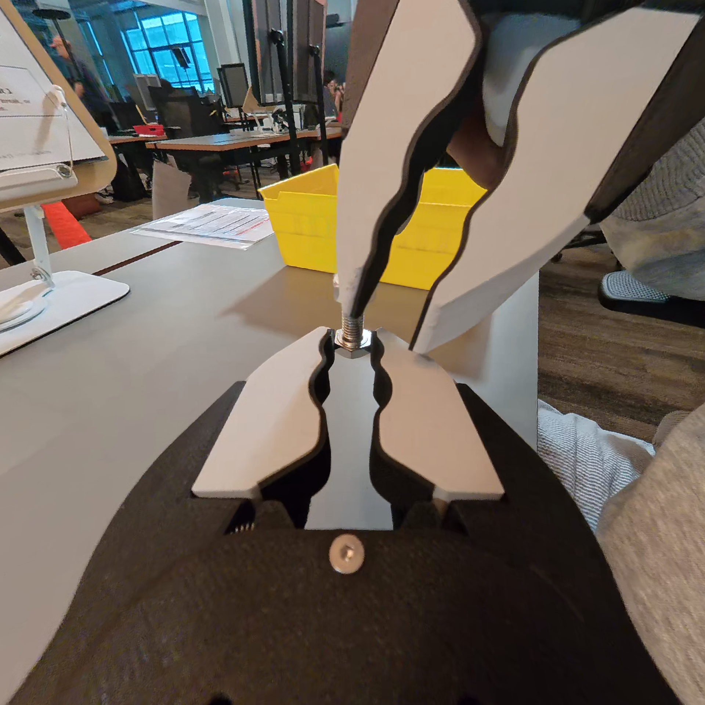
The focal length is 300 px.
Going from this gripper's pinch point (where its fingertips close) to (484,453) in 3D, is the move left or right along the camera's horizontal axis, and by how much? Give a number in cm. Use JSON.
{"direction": "right", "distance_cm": 3.3}

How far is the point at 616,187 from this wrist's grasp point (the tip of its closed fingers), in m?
0.102

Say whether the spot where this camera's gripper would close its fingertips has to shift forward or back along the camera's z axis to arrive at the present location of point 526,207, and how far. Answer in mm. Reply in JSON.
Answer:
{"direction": "back", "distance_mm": 70}

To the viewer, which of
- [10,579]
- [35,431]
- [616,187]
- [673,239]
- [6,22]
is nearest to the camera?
[616,187]

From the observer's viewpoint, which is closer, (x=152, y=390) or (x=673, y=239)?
(x=673, y=239)

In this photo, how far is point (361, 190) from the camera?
0.091 metres

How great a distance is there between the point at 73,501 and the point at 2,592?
0.146ft

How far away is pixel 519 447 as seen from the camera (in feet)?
0.240

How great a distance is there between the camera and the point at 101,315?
351mm

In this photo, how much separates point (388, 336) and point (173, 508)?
0.283 feet

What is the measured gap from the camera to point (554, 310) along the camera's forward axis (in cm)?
162.3

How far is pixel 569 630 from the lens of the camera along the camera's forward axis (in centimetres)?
4.2

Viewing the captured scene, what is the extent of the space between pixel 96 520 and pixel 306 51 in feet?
5.095

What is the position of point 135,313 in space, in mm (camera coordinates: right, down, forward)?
(-259, -47, 353)

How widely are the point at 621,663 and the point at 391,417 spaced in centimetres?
5.5

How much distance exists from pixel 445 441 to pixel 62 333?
424 mm

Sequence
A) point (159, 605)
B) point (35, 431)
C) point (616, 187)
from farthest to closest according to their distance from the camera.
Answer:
point (35, 431), point (616, 187), point (159, 605)

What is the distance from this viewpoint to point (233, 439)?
0.248 ft

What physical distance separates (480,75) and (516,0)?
20 mm

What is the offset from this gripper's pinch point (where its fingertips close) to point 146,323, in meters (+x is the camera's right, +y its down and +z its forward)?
(-0.231, -0.023, 0.189)

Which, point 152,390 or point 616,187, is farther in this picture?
point 152,390

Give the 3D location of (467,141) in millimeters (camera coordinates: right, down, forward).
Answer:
(47, -87, 122)

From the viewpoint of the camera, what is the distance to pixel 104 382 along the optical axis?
264 millimetres

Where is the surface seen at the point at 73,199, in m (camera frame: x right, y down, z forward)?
(-3.060, -1.672, 3.241)

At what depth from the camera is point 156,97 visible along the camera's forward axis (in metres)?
2.760

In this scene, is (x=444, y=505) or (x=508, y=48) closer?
(x=444, y=505)

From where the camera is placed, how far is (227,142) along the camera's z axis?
78.28 inches
